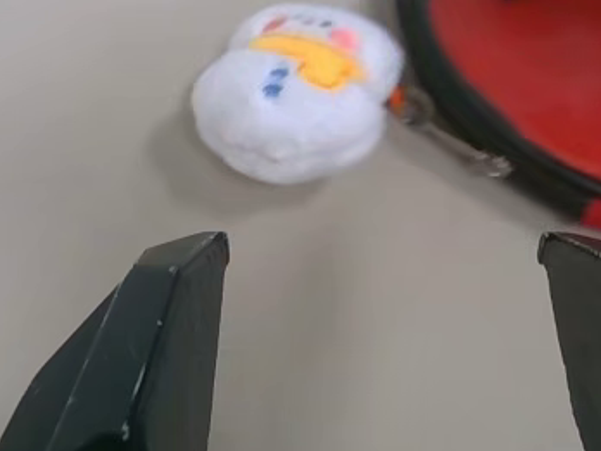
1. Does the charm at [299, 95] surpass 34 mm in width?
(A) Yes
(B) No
A
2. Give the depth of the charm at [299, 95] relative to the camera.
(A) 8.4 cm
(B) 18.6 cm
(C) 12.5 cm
B
